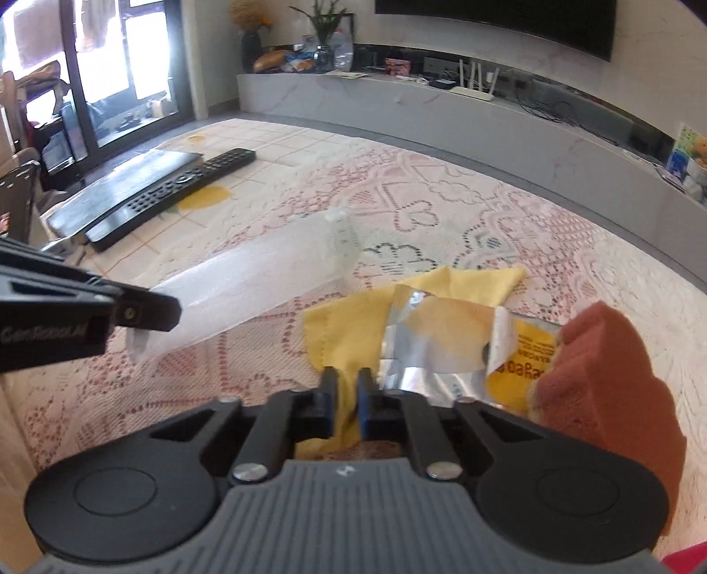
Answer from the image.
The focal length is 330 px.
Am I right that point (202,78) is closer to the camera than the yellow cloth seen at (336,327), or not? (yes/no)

No.

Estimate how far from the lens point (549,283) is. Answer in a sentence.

The depth is 22.1 cm.

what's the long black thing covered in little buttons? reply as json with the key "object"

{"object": "remote control"}

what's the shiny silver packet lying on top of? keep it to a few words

a yellow cloth

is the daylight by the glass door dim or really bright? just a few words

really bright, blown out

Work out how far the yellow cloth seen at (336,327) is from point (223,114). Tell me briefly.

248.3 cm or so.

